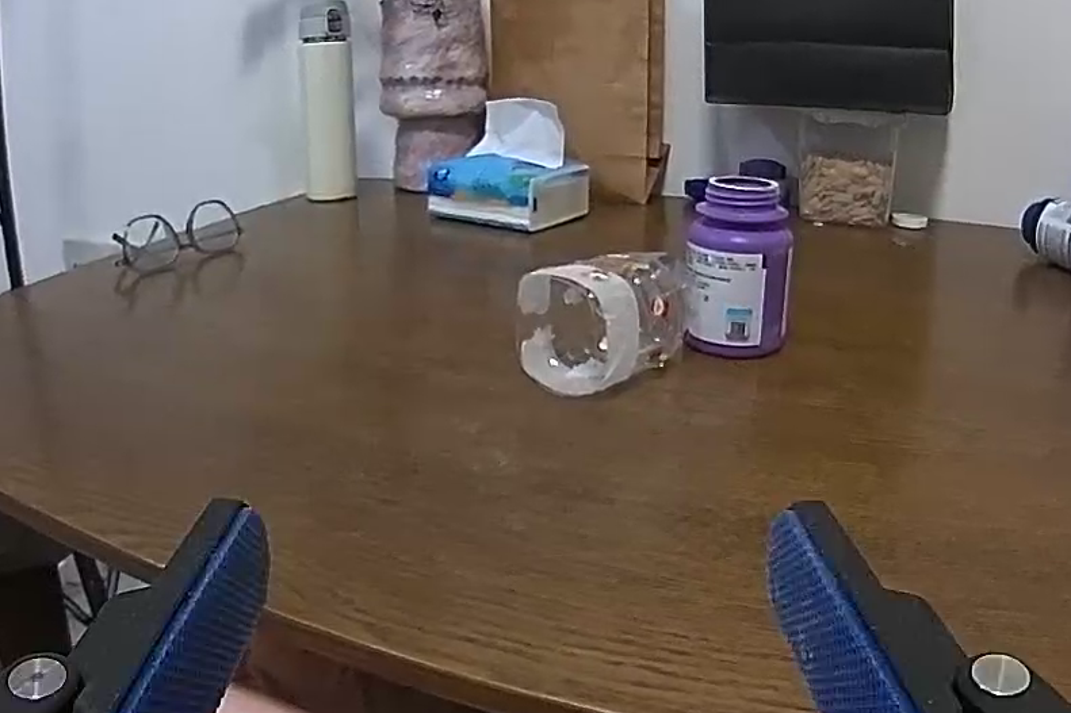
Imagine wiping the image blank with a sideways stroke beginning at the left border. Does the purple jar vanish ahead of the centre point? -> no
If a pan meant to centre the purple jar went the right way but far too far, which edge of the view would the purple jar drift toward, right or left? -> left
